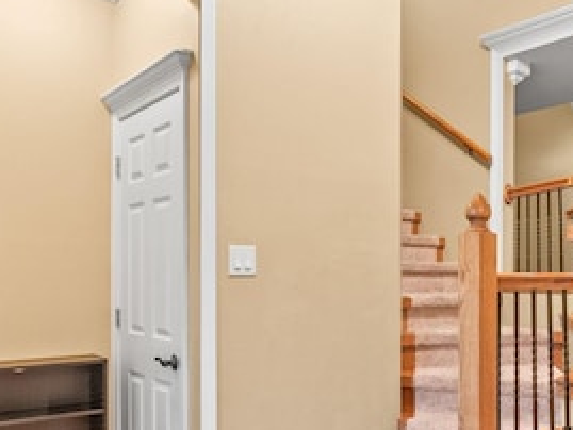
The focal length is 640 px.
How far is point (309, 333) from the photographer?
2.80 meters

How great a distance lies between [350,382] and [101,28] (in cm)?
223

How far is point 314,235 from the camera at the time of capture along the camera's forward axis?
285 centimetres

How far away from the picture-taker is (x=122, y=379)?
340 cm

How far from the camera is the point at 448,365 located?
11.0ft

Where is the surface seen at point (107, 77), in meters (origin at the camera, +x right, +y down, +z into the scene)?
(-0.88, -0.69, 3.62)

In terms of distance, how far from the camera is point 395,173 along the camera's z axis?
314cm

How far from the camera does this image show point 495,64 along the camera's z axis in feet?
14.1

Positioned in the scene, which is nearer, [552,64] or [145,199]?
[145,199]

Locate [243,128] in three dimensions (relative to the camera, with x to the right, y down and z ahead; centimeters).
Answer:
(-15, -34, 272)

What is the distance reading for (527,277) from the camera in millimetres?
2153

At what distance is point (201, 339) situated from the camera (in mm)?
2566

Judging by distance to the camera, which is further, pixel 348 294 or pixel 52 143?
pixel 52 143

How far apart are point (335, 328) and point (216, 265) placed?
0.65m

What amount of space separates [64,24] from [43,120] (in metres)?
0.50

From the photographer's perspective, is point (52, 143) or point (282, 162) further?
point (52, 143)

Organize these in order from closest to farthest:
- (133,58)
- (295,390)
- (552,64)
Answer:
(295,390) → (133,58) → (552,64)

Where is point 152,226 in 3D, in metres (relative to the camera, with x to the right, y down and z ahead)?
(-0.59, 0.07, 3.12)

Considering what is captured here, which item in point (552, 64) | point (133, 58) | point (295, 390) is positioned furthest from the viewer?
point (552, 64)

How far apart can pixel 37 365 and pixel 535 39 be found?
11.2 feet

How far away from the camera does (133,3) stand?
11.2ft

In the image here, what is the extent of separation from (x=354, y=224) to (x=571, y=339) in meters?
1.11

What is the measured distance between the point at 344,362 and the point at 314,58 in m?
1.37
